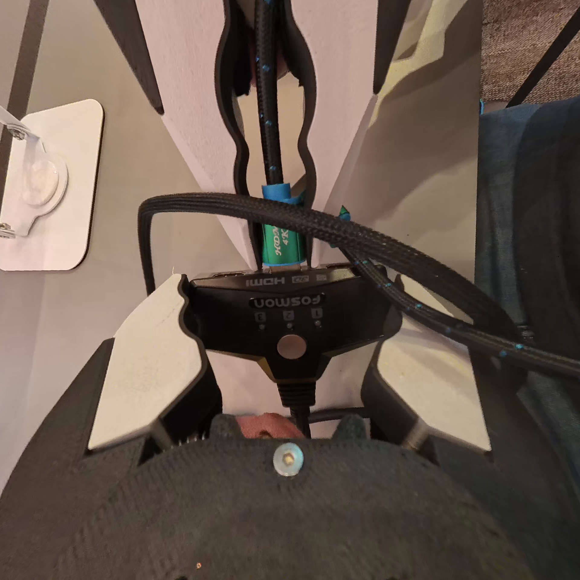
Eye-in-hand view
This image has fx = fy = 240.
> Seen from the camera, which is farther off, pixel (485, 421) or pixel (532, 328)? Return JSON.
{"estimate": "pixel (532, 328)"}
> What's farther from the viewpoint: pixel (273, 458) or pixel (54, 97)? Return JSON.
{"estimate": "pixel (54, 97)"}
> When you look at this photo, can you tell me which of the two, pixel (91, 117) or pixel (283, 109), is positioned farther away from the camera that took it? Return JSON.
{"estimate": "pixel (91, 117)"}
